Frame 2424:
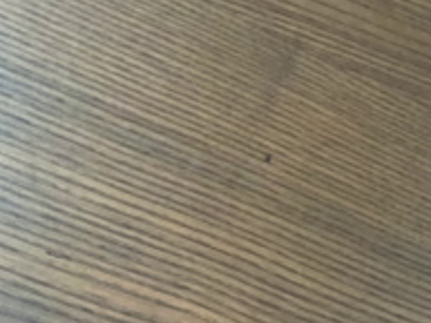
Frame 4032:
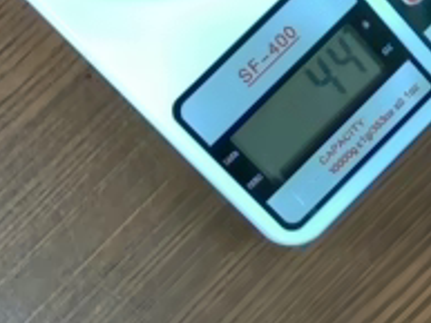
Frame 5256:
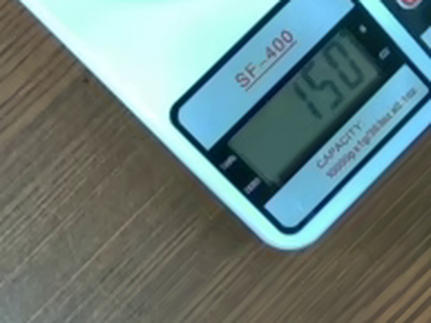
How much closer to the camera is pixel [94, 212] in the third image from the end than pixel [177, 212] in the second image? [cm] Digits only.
3.2

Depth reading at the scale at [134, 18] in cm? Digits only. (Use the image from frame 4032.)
21.8

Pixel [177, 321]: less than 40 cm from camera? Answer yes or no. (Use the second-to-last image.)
yes

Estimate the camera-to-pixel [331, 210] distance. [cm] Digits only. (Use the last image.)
22.9

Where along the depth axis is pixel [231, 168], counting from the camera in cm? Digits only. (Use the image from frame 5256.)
22.4

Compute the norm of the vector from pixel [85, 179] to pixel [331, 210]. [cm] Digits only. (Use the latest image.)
8.1

